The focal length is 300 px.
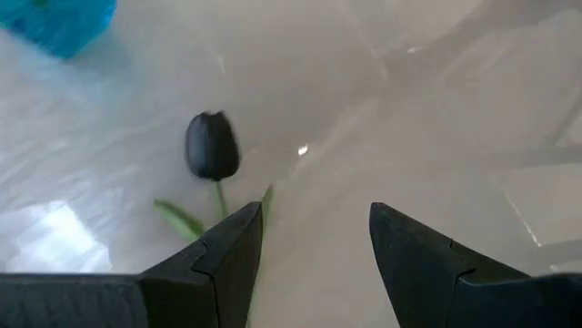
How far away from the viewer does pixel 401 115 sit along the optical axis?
0.284 meters

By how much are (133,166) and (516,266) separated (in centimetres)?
39.3

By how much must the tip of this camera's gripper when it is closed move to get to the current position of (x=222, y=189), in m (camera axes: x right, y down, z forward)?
(-0.062, -0.002, 0.107)

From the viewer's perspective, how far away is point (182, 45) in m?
0.216

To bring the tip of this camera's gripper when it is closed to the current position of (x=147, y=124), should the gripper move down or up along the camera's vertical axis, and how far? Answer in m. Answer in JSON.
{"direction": "up", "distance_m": 0.048}

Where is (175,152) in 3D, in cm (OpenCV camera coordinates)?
(-8.3, -1.0, 20.8)

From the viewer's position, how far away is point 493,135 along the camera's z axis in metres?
0.331

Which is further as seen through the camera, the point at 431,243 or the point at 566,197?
the point at 566,197

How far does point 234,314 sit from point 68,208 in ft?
0.547

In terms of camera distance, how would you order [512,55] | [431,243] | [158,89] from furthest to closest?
[512,55] > [158,89] > [431,243]

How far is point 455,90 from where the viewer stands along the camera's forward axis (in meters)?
0.315

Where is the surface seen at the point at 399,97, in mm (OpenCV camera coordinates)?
(104, -67, 286)

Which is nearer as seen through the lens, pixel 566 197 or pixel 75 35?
pixel 75 35

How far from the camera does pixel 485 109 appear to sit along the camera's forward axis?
0.330 metres

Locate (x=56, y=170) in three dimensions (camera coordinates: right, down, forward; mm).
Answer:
(-147, 3, 181)

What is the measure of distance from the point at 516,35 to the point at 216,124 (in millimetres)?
397

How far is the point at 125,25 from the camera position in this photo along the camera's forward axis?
204mm

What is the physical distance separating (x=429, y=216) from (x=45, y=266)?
0.302 meters

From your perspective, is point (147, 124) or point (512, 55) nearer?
point (147, 124)

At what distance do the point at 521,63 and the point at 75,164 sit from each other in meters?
0.476

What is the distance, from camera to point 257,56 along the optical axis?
0.237 m

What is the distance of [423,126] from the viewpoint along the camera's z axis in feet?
0.962

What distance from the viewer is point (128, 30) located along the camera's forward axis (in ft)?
0.670

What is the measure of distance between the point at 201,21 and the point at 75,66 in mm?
91

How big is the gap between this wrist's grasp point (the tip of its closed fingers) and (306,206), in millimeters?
130

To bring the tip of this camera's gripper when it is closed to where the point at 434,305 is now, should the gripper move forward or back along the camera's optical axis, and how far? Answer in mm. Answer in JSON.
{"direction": "back", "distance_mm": 43}

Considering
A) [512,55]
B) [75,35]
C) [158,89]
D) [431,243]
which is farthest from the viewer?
[512,55]
